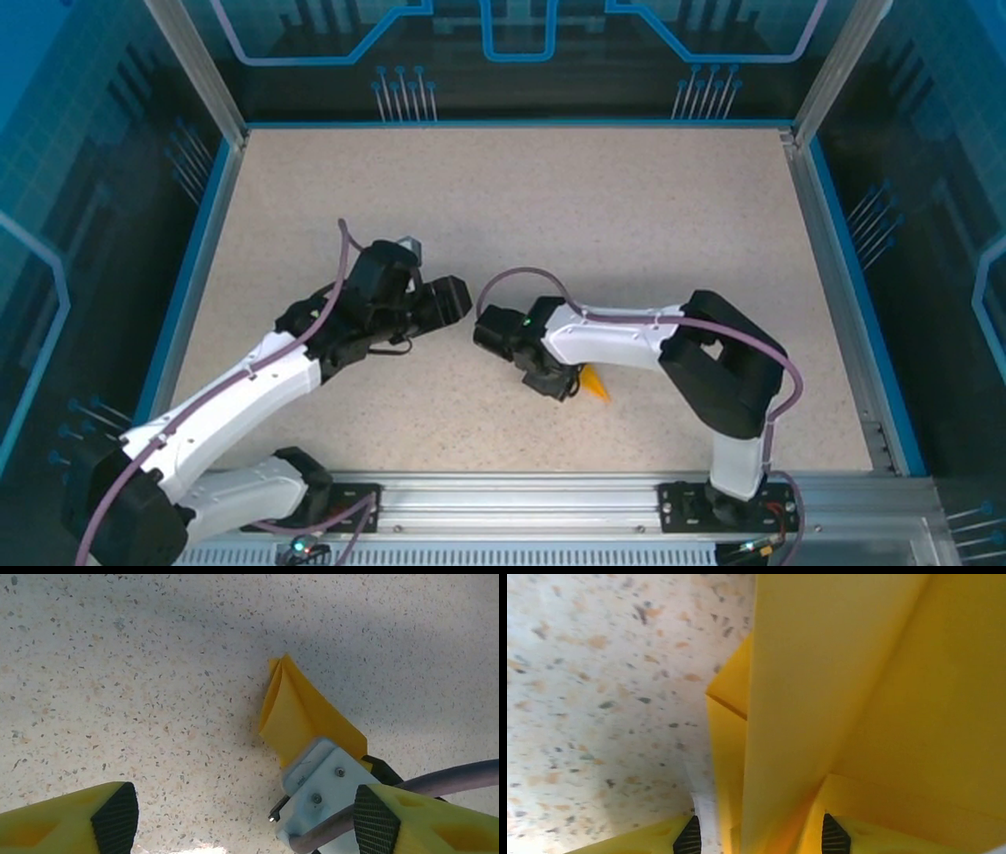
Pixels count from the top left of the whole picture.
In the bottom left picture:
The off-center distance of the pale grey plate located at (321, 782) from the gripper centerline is 0.043 metres to the right.
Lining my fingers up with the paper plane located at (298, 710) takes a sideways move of 0.042 metres to the right.
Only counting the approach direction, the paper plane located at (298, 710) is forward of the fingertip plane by 0.168 metres.
